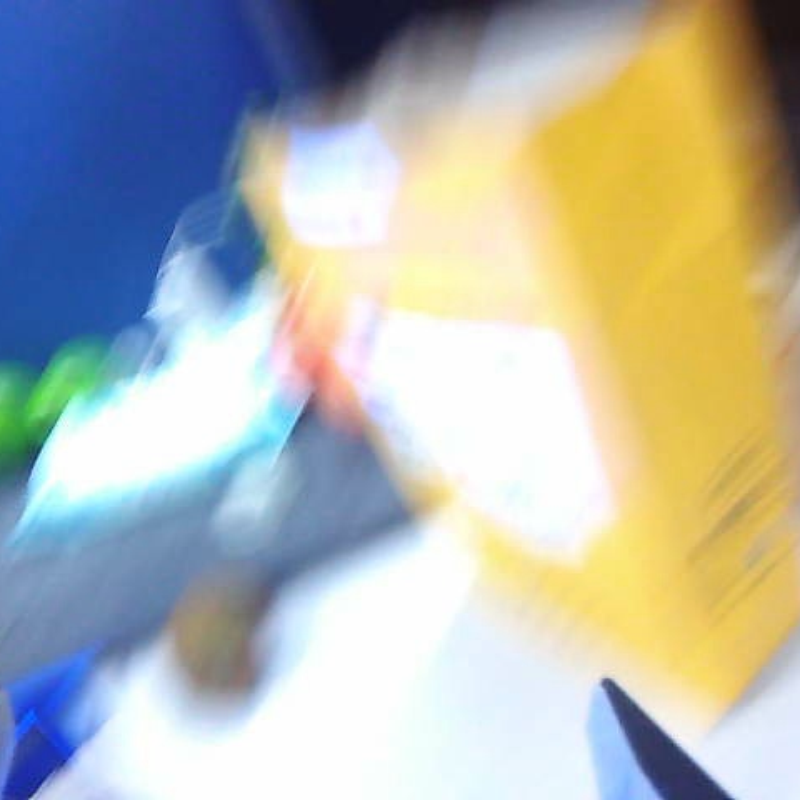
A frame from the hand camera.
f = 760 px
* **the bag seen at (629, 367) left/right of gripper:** right
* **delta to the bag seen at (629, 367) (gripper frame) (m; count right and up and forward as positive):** 0.08, -0.03, 0.14
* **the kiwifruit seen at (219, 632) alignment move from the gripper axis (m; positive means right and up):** -0.08, -0.24
